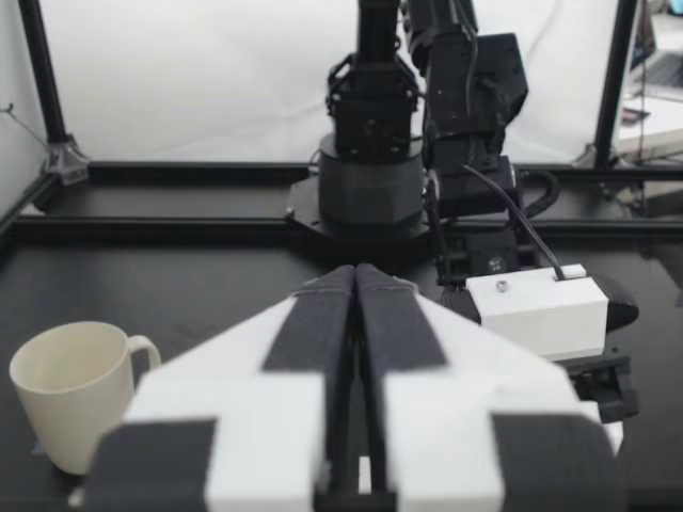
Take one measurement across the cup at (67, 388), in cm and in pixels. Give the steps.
Real span ≈ 8.5 cm
Edges: (36, 434), (110, 326)
Span in pixels = √((110 - 36)² + (434 - 326)²) = 131 px
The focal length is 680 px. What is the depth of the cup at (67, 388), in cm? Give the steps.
Distance = focal length × real span / span in pixels = 680 × 8.5 / 131 = 44.1 cm
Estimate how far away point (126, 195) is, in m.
0.848
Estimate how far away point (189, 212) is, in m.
0.803
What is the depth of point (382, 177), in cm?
70.0
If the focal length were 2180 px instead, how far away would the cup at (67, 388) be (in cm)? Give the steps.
Distance = focal length × real span / span in pixels = 2180 × 8.5 / 131 = 141.5 cm
